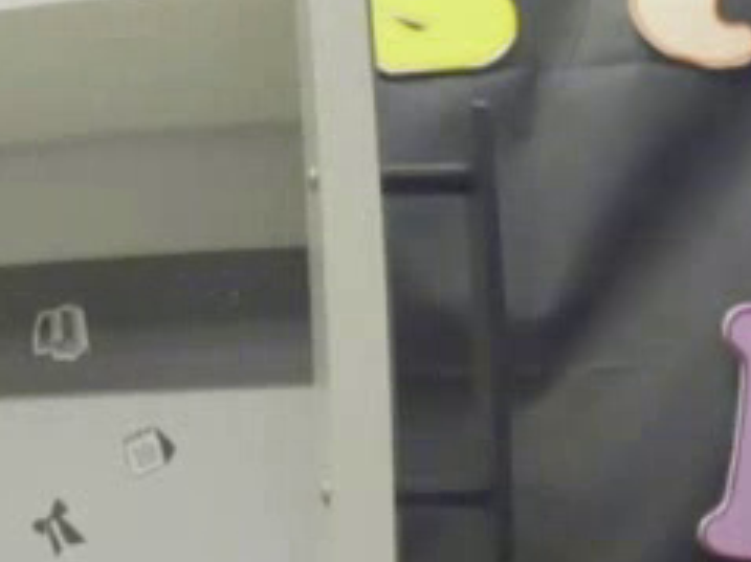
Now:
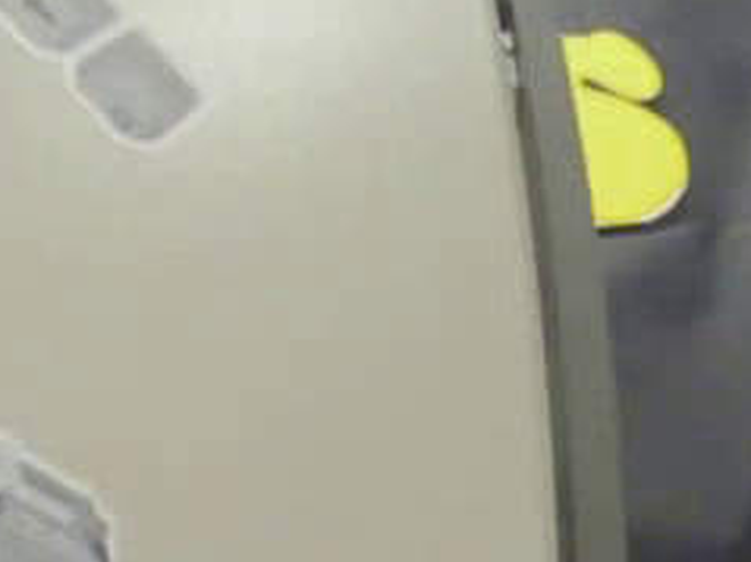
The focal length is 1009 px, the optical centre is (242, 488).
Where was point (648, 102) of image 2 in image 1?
out of view
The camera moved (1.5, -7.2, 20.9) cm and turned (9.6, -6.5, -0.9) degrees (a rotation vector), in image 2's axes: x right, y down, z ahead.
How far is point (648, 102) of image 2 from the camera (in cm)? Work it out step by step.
Same point in image 1: out of view, so can't triangulate
Estimated depth: about 86.4 cm
